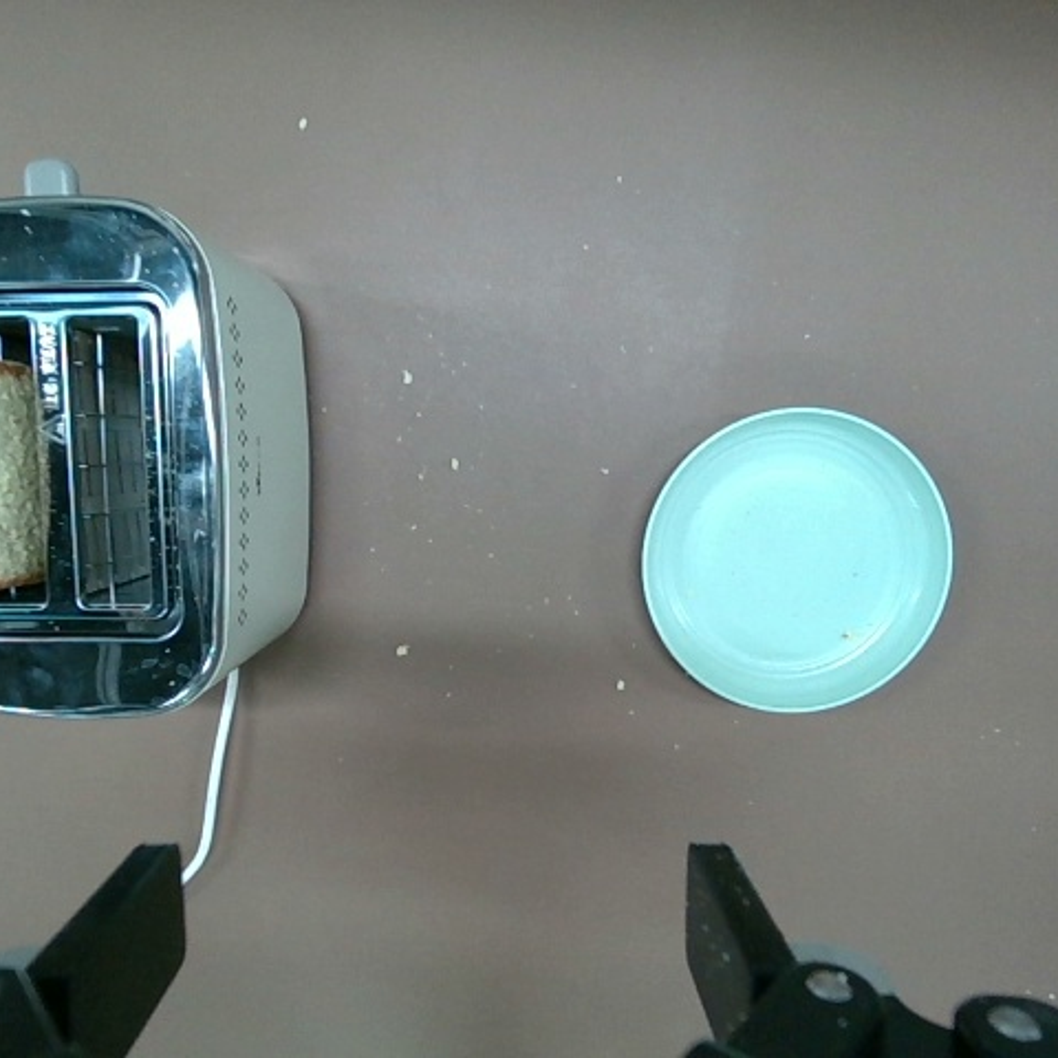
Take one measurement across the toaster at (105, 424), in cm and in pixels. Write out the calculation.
Physical size ≈ 24.2 cm
Edges: (88, 197), (127, 714)
Size in the image = √((127 - 88)² + (714 - 197)²) = 518 px
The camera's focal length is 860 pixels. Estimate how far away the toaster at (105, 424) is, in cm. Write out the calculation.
Depth = focal length · physical size / size in the image = 860 · 24.2 / 518 = 40.2 cm
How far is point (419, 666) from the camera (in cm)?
58.8
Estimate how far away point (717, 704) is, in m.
0.582
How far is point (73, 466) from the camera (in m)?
0.406
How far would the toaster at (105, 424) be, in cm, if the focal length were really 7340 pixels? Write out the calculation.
Depth = focal length · physical size / size in the image = 7340 · 24.2 / 518 = 342.9 cm
